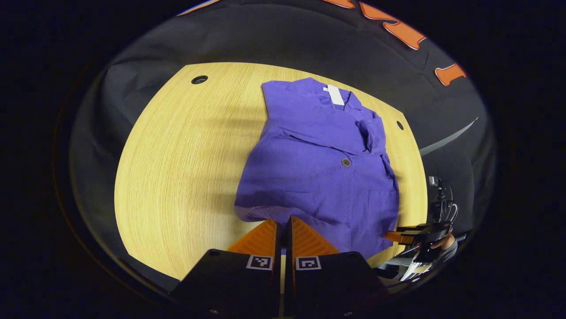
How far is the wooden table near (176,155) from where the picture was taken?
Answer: The wooden table near (176,155) sits about 24.6 centimeters away.
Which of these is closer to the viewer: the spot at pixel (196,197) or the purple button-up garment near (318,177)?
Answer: The spot at pixel (196,197), I think.
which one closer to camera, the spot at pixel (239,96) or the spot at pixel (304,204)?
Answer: That would be the spot at pixel (304,204).
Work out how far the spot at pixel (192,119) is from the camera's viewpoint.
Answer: 28.4 centimeters, roughly.
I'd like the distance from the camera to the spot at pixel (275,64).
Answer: It's about 40.9 centimeters away.
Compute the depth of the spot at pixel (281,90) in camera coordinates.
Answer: Estimated at 35.9 centimeters.
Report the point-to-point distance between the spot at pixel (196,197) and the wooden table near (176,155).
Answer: ~11.6 centimeters
